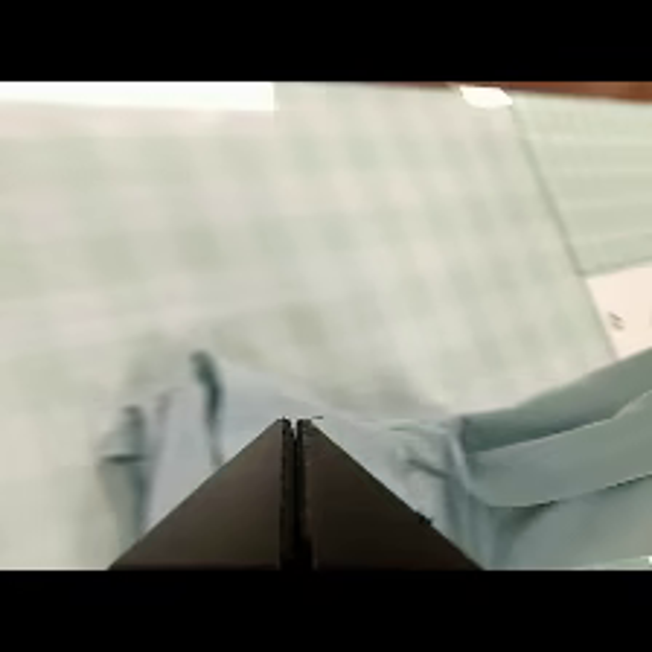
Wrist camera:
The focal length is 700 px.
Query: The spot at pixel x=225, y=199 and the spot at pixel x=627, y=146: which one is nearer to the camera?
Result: The spot at pixel x=225, y=199.
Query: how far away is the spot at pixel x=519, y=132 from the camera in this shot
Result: 892 millimeters.
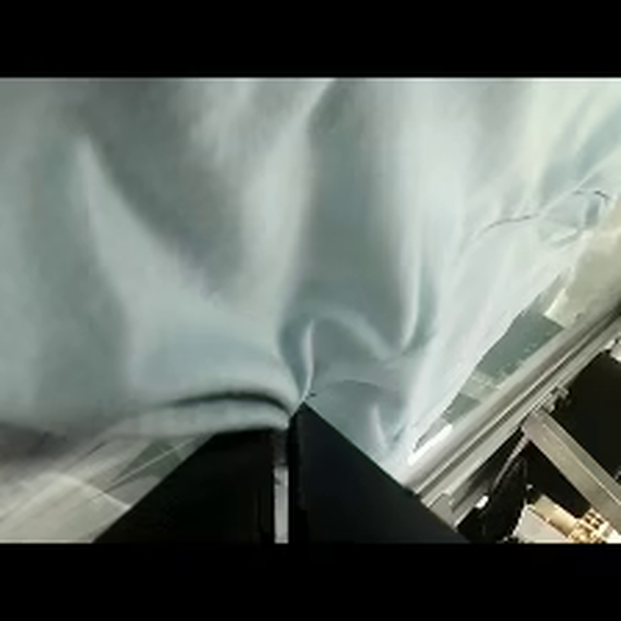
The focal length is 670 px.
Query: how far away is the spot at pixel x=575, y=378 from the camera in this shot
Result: 575 millimeters.
